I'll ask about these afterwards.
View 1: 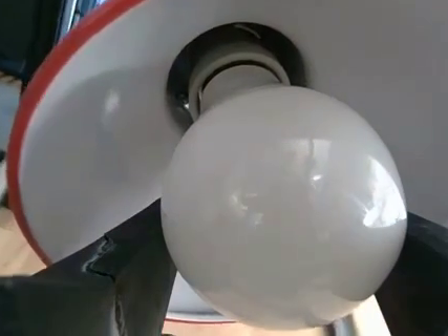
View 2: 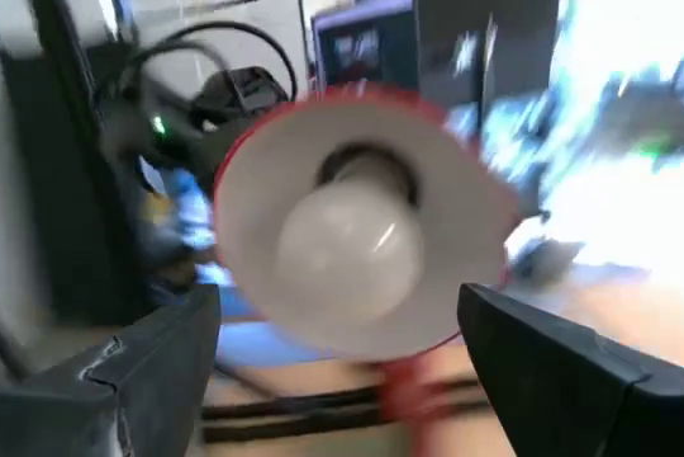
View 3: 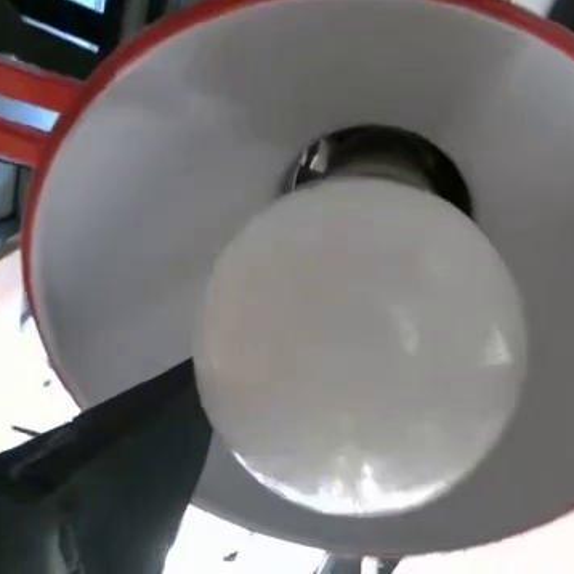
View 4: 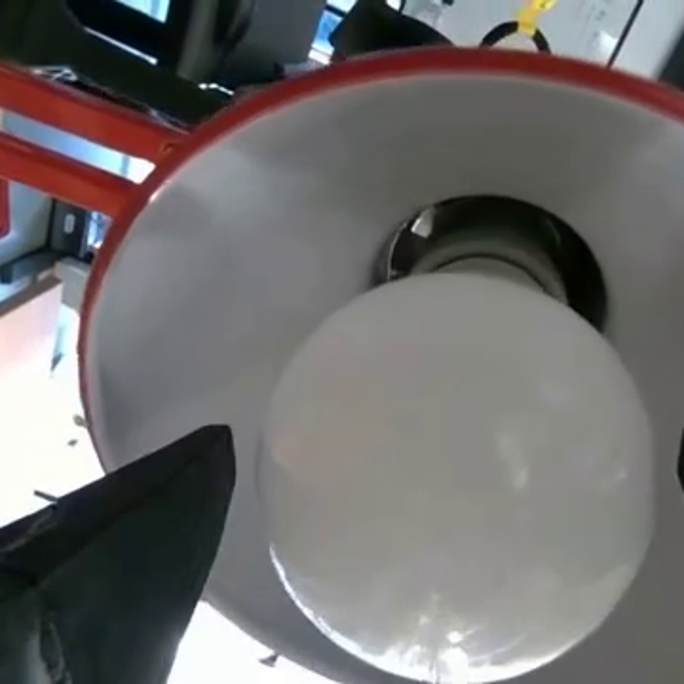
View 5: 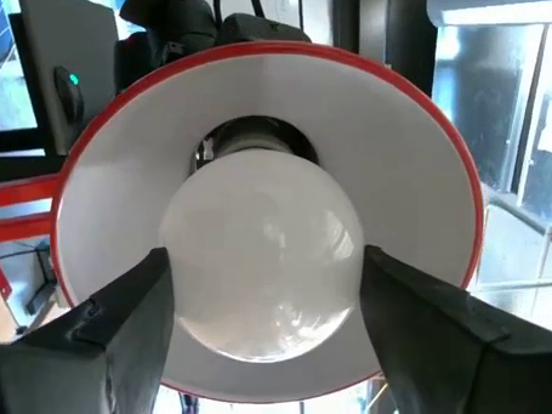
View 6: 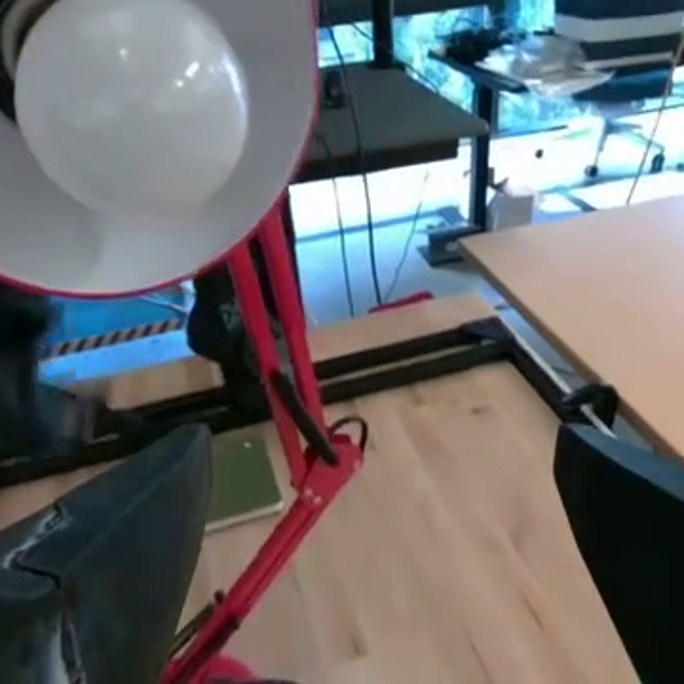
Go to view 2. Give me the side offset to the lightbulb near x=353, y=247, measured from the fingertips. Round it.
1 cm to the right

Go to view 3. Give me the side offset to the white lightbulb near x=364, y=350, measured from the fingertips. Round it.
1 cm to the left

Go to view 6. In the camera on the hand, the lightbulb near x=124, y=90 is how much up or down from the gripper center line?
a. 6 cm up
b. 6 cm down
a. 6 cm up

